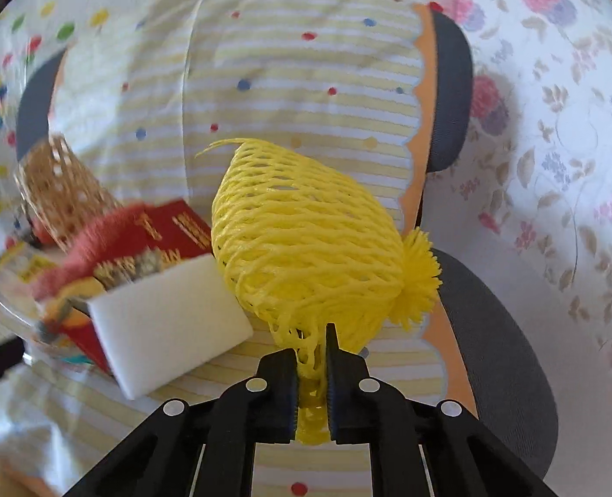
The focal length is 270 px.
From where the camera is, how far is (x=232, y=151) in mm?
296

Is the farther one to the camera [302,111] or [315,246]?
[302,111]

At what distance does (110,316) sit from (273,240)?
124 millimetres

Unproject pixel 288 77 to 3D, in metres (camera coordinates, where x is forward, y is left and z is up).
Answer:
(0.262, 0.021, 0.197)

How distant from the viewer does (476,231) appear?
1.703ft

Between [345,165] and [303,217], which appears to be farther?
[345,165]

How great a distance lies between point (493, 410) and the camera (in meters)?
0.14

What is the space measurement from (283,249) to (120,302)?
123 mm

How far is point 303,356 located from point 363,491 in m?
0.11

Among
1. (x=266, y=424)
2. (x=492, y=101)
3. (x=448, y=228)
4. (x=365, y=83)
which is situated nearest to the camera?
(x=266, y=424)

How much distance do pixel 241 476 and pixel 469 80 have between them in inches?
16.62

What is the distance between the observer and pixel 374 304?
0.13 meters

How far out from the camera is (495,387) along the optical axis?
156 mm

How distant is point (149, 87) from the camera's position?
0.24 m

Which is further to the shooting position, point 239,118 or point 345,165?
point 345,165

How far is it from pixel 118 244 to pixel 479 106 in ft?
2.22

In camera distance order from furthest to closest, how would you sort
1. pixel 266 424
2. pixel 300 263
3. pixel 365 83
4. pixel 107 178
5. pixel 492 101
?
1. pixel 492 101
2. pixel 107 178
3. pixel 365 83
4. pixel 300 263
5. pixel 266 424

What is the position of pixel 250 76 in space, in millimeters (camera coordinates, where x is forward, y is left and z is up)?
(257, 64, 199)

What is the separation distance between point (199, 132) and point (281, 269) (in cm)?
25.0

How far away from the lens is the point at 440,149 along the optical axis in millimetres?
294

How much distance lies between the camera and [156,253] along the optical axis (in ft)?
0.65

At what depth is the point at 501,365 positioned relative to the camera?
17.2 centimetres

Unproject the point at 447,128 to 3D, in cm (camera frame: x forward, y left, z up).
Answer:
(28.1, -17.7, 15.6)
